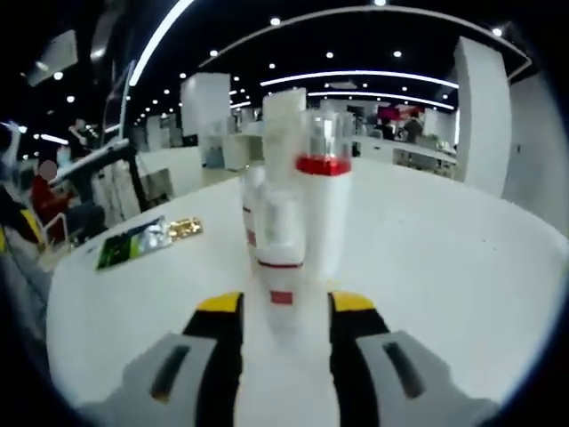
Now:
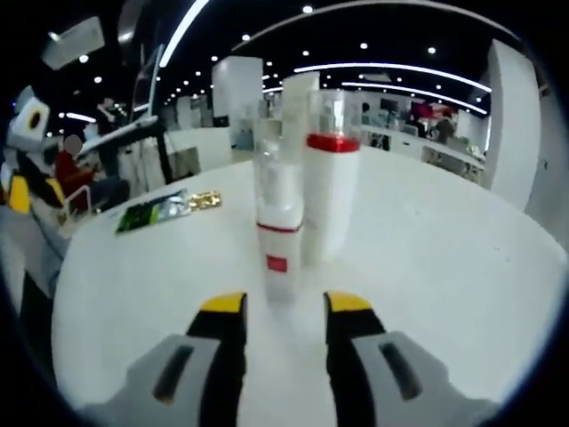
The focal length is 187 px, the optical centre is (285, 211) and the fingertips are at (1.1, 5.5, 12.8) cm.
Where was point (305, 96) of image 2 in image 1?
[292, 117]
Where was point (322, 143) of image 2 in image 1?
[313, 166]
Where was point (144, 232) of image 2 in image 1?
[126, 267]
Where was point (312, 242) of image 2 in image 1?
[310, 264]
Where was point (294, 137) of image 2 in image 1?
[280, 159]
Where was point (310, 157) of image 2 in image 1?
[301, 180]
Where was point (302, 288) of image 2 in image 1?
[304, 307]
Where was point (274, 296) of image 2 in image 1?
[279, 327]
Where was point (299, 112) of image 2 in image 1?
[284, 134]
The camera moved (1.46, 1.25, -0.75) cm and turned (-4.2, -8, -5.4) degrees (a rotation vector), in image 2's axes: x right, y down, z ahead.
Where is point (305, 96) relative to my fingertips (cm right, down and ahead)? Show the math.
In image 1: (292, 117)
Lens distortion: noticeable, but triangulation still works here
Corrected for the turn = (292, 117) rotated by (4.2, 8, 5.4) degrees = (329, 100)
Disparity in x = 329 - 305 = 24 px
Pixels from centre = 329 - 285 = 44 px
Depth = (focal length * move right - pixels from centre * move ahead) / disparity = (187 * 1.46 - 44 * (-0.75)) / 24 = (273.02 - (-33)) / 24 = 306.02 / 24 = 12.8 cm
Right of the camera: about 1.6 cm
Down from the camera: about -9.2 cm
Offset = (right, down, depth) - fingertips = (1.6, -9.2, 12.8) - (1.1, 5.5, 12.8) = (0.5, -14.7, 0.0) cm
Would closing now pinch that exact spot? no
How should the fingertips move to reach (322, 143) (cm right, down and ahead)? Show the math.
In image 1: (313, 166)
Lens distortion: small
Corrected for the turn = (313, 166) rotated by (4.2, 8, 5.4) degrees = (346, 154)
Disparity in x = 346 - 322 = 24 px
Pixels from centre = 346 - 285 = 61 px
Depth = (focal length * move right - pixels from centre * move ahead) / disparity = (187 * 1.46 - 61 * (-0.75)) / 24 = (273.02 - (-45.75)) / 24 = 318.77 / 24 = 13.3 cm
Right of the camera: about 2.8 cm
Down from the camera: about -5.1 cm
Offset = (right, down, depth) - fingertips = (2.8, -5.1, 13.3) - (1.1, 5.5, 12.8) = (1.7, -10.6, 0.5) cm
Would closing now pinch that exact spot? no
